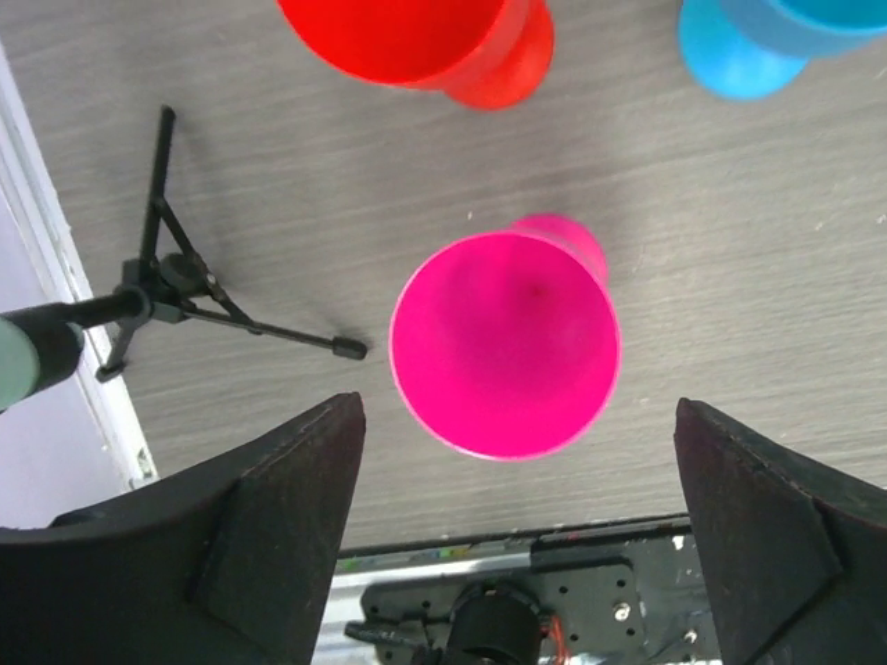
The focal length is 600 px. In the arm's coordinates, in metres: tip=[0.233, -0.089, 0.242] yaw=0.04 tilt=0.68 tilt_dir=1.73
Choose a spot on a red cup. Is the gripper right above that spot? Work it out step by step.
Red cup: at (362, 38)
Spot straight below the gripper: (551, 309)
Error right in the image ≈ -0.062 m
Error up in the image ≈ 0.108 m
Image right, in the arm's axes = (cos(yaw), sin(yaw)) = (cos(0.04), sin(0.04)) = (0.999, 0.040)
Image up, in the arm's axes = (-sin(yaw), cos(yaw)) = (-0.040, 0.999)
Move = error right · image right + error up · image up = -0.062 · (0.999, 0.040) + 0.108 · (-0.040, 0.999) = (-0.066, 0.105) m
New position = tip + move = (0.233, -0.089) + (-0.066, 0.105) = (0.167, 0.016) m
Length of the move = √((-0.066)² + 0.105²) = 0.124 m
Lined up (within 0.02 m)? 0.124 ≥ 0.02, so no
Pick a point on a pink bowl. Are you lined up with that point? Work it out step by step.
Pink bowl: at (505, 335)
Spot straight below the gripper: (551, 309)
Error right in the image ≈ -0.022 m
Error up in the image ≈ -0.012 m
Image right, in the arm's axes = (cos(yaw), sin(yaw)) = (cos(0.04), sin(0.04)) = (0.999, 0.040)
Image up, in the arm's axes = (-sin(yaw), cos(yaw)) = (-0.040, 0.999)
Move = error right · image right + error up · image up = -0.022 · (0.999, 0.040) + (-0.012) · (-0.040, 0.999) = (-0.021, -0.013) m
New position = tip + move = (0.233, -0.089) + (-0.021, -0.013) = (0.212, -0.102) m
Length of the move = √((-0.021)² + (-0.013)²) = 0.025 m
Lined up (within 0.02 m)? 0.025 ≥ 0.02, so no
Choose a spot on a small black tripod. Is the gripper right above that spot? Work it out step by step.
Small black tripod: at (175, 277)
Spot straight below the gripper: (551, 309)
Error right in the image ≈ -0.205 m
Error up in the image ≈ 0.013 m
Image right, in the arm's axes = (cos(yaw), sin(yaw)) = (cos(0.04), sin(0.04)) = (0.999, 0.040)
Image up, in the arm's axes = (-sin(yaw), cos(yaw)) = (-0.040, 0.999)
Move = error right · image right + error up · image up = -0.205 · (0.999, 0.040) + 0.013 · (-0.040, 0.999) = (-0.205, 0.005) m
New position = tip + move = (0.233, -0.089) + (-0.205, 0.005) = (0.028, -0.084) m
Length of the move = √((-0.205)² + 0.005²) = 0.205 m
Lined up (within 0.02 m)? 0.205 ≥ 0.02, so no
